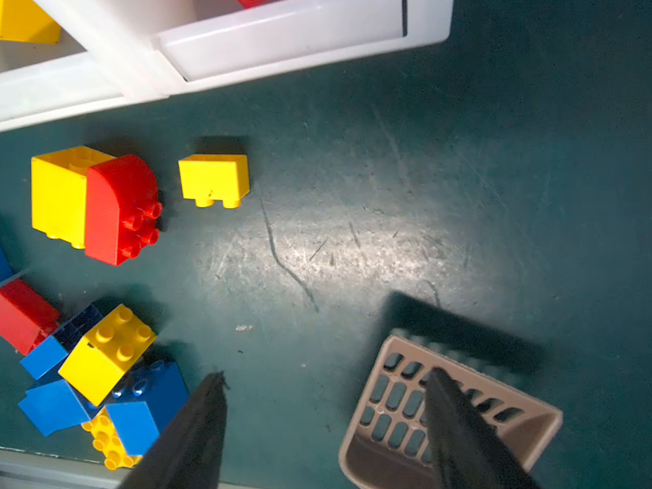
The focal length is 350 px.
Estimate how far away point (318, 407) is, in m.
0.22
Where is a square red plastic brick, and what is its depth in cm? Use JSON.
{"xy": [22, 317], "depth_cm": 23.2}
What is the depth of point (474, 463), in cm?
6.5
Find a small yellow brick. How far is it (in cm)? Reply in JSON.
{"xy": [119, 339], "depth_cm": 21.3}
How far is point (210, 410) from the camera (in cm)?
8.4
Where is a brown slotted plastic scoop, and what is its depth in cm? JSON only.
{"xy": [386, 447], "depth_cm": 21.6}
